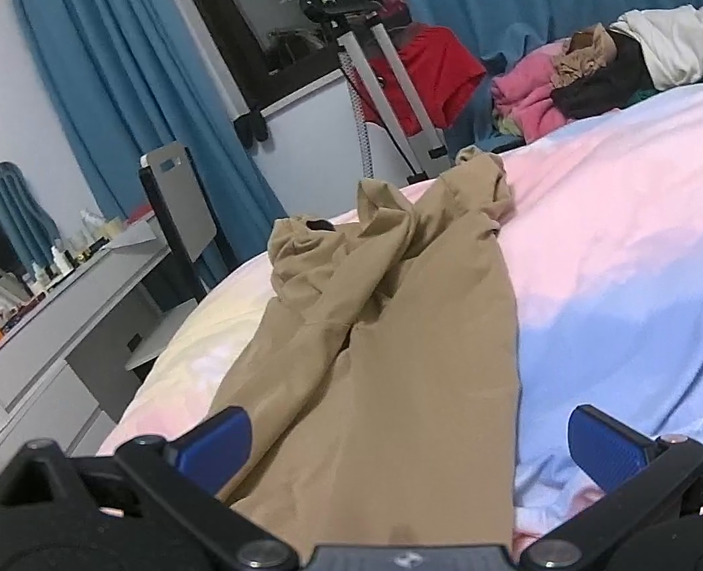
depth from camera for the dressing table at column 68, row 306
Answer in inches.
49.1 in.
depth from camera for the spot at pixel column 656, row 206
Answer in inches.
13.8 in.
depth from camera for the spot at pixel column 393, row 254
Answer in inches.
17.3 in.
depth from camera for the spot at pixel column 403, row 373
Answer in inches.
13.2 in.
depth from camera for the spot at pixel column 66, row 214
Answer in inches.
68.5 in.
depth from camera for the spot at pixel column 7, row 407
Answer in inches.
38.1 in.
